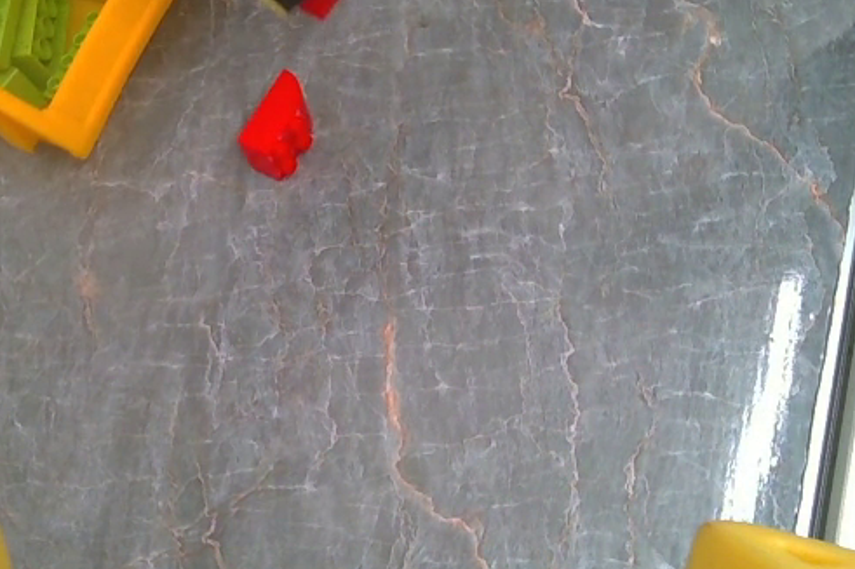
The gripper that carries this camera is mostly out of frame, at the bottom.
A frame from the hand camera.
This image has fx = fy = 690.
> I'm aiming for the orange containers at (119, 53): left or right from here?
Confirmed: left.
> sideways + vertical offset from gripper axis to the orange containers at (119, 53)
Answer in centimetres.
You'd move 12.6 centimetres to the left and 2.9 centimetres up.
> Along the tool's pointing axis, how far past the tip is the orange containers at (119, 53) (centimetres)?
32.7 centimetres from the fingertips.
